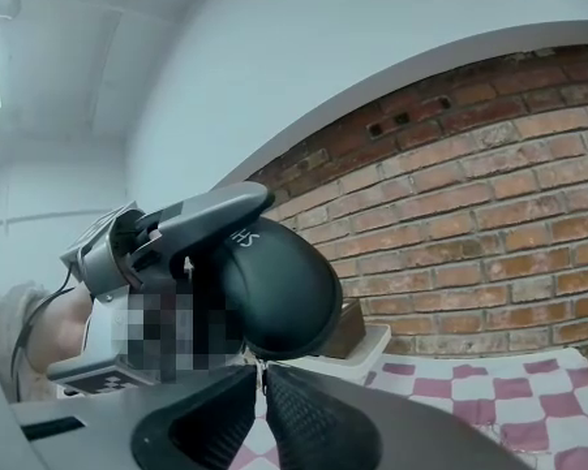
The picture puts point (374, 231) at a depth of 52.3 centimeters.
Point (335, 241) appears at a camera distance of 59.1 centimeters.
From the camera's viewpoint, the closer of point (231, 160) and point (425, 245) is point (425, 245).
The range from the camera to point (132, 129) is 164.8 centimeters.
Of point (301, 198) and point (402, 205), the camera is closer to point (402, 205).
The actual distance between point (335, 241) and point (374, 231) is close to 11.9 centimeters.
